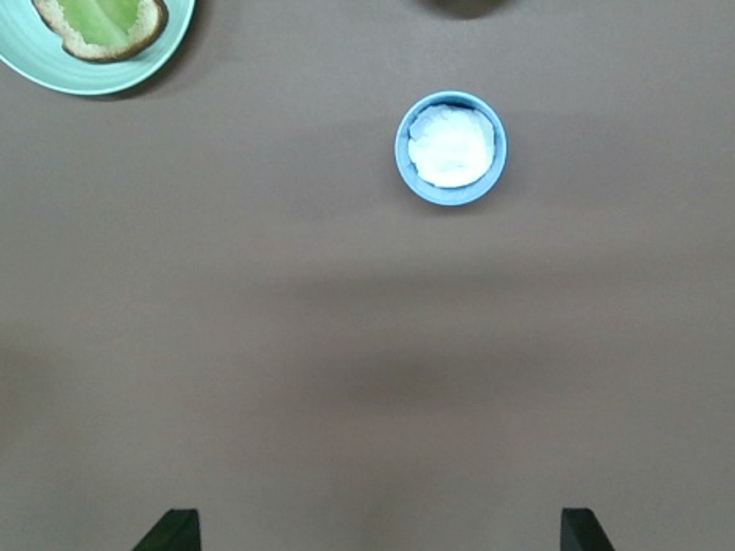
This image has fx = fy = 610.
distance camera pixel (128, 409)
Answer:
About 62.1 cm.
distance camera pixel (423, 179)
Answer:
About 49.2 cm.
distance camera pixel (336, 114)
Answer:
About 53.1 cm.
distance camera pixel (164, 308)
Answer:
About 59.1 cm.
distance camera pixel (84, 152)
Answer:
About 56.4 cm.
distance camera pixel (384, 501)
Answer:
About 61.3 cm.
